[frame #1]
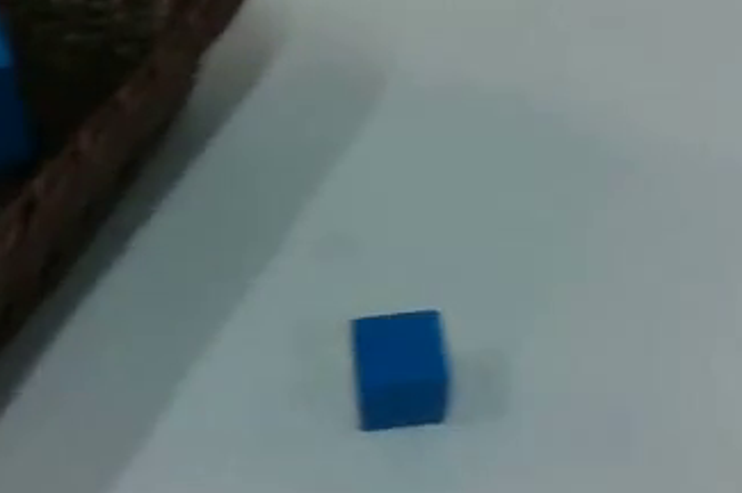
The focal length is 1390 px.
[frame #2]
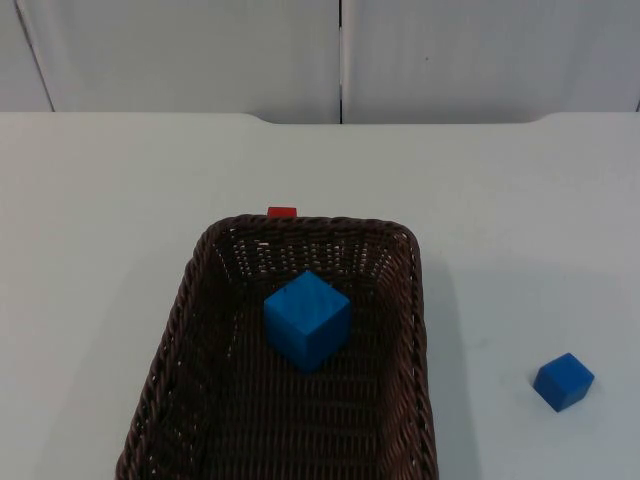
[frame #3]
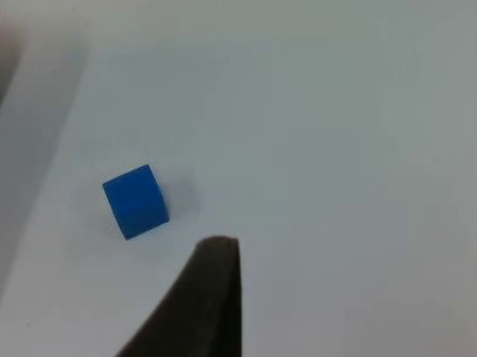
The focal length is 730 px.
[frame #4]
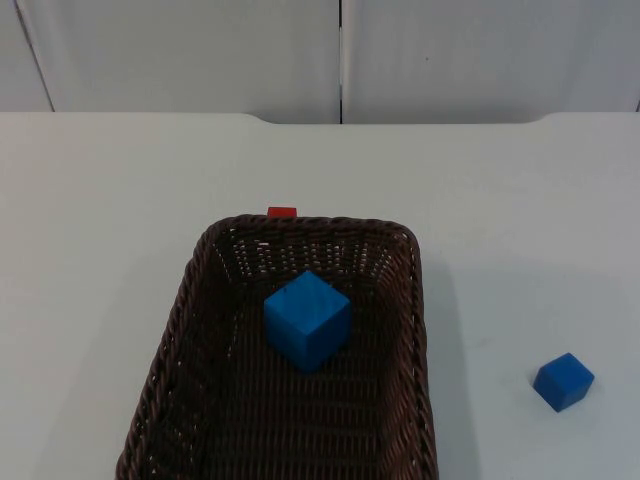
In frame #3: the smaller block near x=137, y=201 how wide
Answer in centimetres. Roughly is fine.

My estimate is 3 cm.

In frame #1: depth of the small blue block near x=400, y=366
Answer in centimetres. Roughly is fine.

Somewhere near 44 cm.

